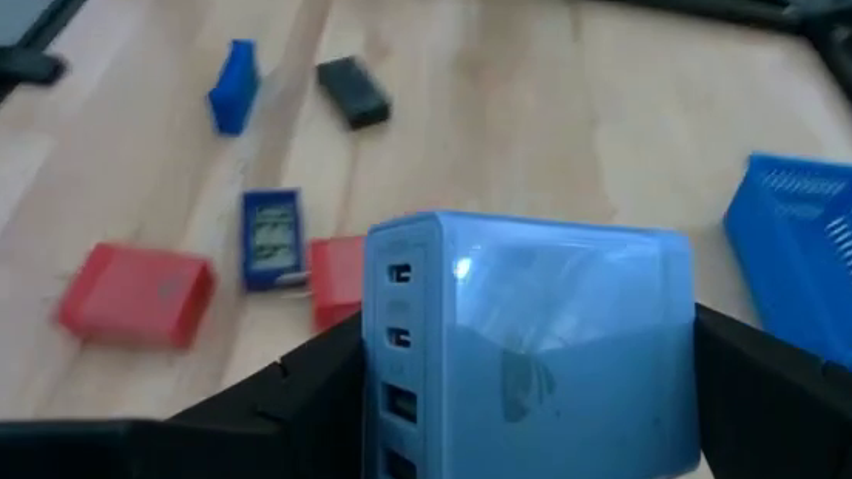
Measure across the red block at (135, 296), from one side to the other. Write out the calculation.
Real span ~ 4.8 cm
Opposite edges: (129, 343), (143, 249)
Span in pixels = sqrt((143 - 129)**2 + (343 - 249)**2) = 95 px
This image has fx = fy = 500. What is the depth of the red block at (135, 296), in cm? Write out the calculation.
Distance = focal length * real span / span in pixels = 500 * 4.8 / 95 = 25.3 cm
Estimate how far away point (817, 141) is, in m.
0.48
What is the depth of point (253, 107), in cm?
36.5
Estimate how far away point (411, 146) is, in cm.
37.3
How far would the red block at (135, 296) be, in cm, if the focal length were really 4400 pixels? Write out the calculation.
Distance = focal length * real span / span in pixels = 4400 * 4.8 / 95 = 222.3 cm
